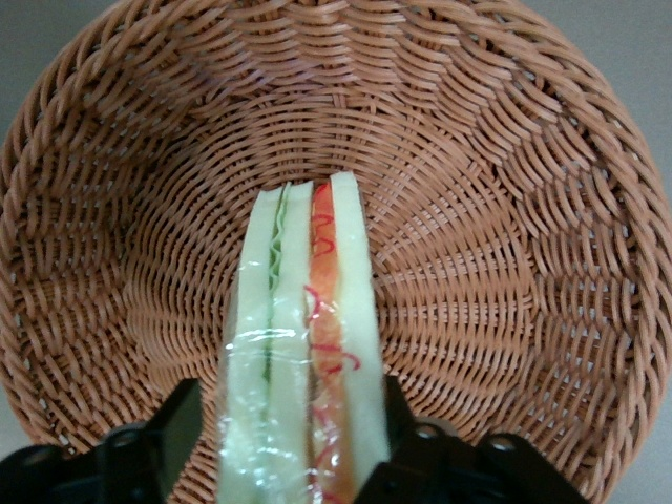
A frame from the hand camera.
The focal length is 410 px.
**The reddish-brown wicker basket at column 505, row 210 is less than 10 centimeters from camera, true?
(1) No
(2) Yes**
1

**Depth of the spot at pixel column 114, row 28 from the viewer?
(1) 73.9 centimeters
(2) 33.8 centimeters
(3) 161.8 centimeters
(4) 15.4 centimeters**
4

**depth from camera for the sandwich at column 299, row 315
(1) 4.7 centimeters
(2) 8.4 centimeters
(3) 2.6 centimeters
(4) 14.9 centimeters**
4

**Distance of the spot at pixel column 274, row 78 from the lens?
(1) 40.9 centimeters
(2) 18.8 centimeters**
2

